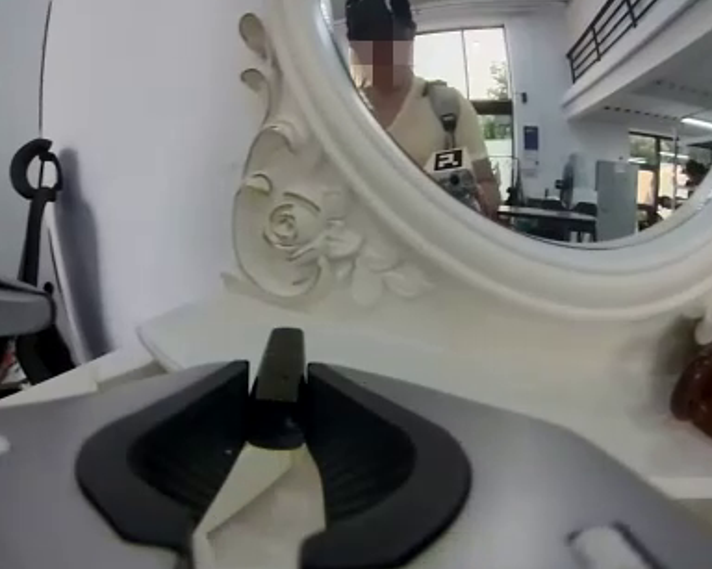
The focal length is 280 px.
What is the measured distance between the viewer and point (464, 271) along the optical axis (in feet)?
0.724

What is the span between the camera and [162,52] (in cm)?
28.3

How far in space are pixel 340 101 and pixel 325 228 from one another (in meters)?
0.115

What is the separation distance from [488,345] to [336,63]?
273 mm

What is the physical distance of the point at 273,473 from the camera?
201 millimetres

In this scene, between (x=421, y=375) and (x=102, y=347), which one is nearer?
(x=421, y=375)

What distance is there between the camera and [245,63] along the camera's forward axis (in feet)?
0.845

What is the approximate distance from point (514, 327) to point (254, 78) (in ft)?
1.086

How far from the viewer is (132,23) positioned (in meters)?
0.276

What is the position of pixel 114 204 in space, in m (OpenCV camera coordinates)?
(-0.524, -0.159, 0.447)

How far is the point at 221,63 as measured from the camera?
267 millimetres

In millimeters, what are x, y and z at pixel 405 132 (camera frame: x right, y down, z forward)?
(46, -123, 215)

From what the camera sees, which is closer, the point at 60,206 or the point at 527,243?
the point at 527,243

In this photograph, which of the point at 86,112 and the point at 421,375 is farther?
the point at 86,112

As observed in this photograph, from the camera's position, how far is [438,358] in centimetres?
24.9

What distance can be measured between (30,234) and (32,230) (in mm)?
10

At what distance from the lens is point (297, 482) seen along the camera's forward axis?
21.4 centimetres

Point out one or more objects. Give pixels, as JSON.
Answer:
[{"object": "tube", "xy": [275, 388]}]
